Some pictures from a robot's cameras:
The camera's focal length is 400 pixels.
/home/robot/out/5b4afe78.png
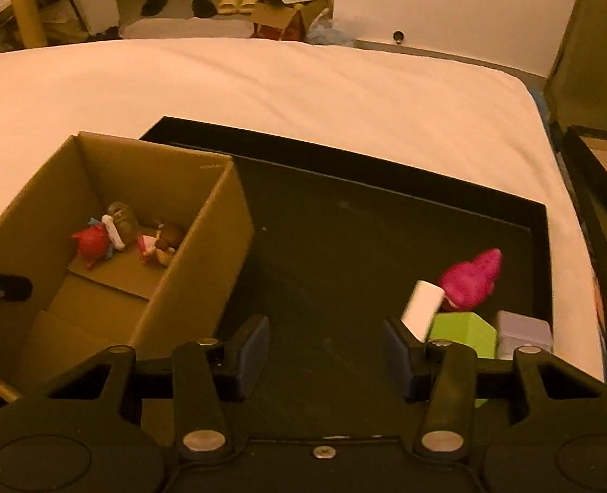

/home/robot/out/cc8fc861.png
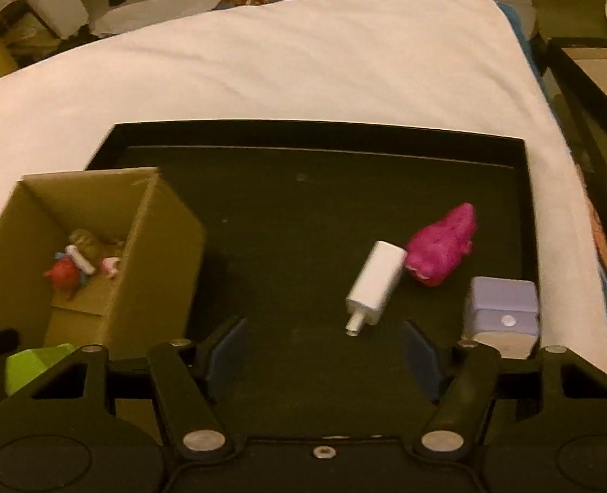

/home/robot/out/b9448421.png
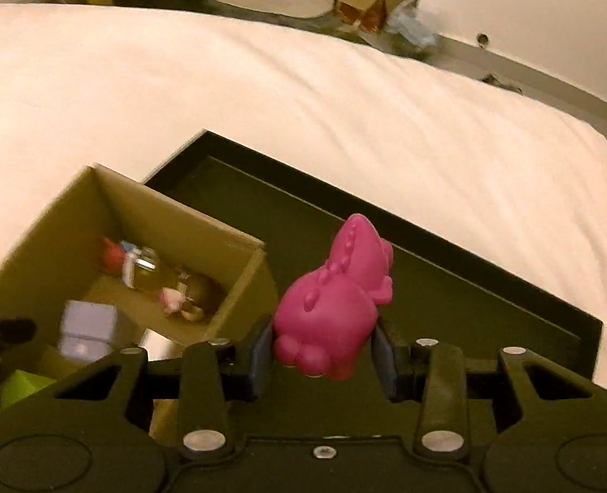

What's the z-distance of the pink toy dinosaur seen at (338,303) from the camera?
12.5 centimeters.
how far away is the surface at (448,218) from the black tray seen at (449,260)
5.6 centimeters.
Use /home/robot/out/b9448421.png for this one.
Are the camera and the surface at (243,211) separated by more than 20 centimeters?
Yep.
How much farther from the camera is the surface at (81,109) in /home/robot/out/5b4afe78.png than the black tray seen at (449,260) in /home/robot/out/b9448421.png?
16.1 centimeters.
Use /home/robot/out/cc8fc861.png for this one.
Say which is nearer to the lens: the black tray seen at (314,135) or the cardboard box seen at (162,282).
The cardboard box.
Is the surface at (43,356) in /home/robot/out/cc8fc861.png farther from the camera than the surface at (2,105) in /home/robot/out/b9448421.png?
Nope.
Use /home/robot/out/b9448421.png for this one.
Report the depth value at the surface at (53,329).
28.3 centimeters.
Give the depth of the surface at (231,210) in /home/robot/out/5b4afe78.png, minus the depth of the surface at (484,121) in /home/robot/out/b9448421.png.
-17.7 centimeters.
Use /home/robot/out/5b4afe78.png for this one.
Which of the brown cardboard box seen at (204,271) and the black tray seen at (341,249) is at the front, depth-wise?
The brown cardboard box.
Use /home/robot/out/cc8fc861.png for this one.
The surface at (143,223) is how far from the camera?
23.6 centimeters.
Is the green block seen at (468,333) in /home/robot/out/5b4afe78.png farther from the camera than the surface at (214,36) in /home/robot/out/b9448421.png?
Nope.
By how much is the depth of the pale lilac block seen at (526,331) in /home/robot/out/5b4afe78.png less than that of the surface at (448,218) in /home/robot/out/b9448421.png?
11.9 centimeters.
